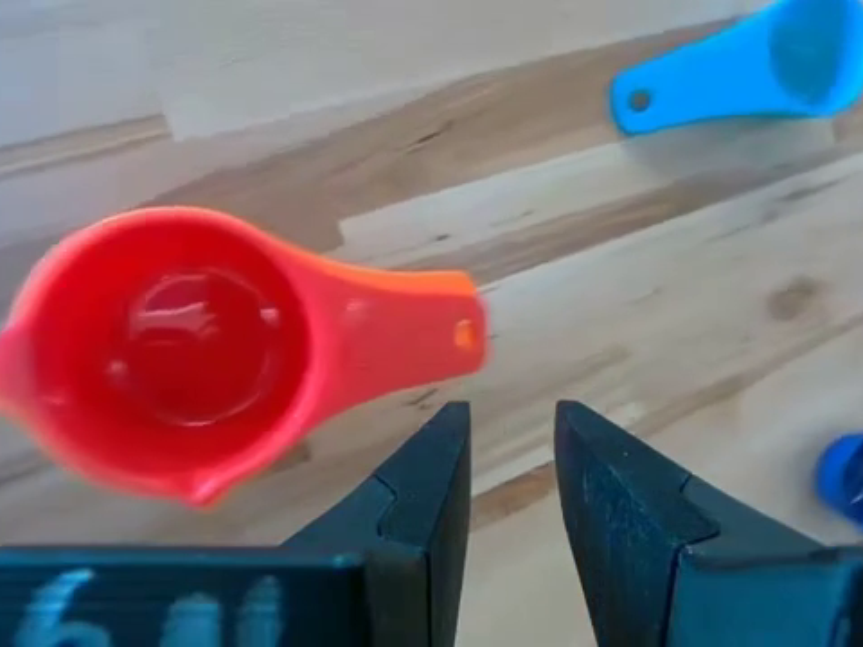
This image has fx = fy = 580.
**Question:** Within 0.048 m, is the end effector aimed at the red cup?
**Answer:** Nope.

